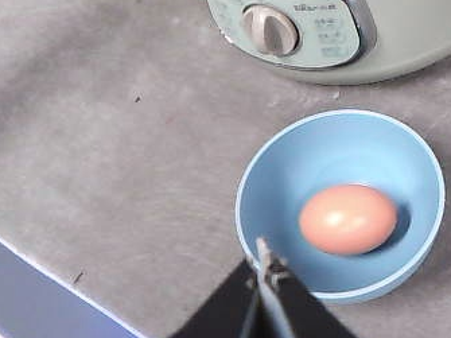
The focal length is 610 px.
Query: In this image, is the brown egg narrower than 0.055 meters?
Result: Yep.
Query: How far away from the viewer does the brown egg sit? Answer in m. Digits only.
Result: 0.348
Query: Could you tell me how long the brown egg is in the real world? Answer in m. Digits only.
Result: 0.058
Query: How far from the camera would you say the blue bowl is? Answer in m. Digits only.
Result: 0.390
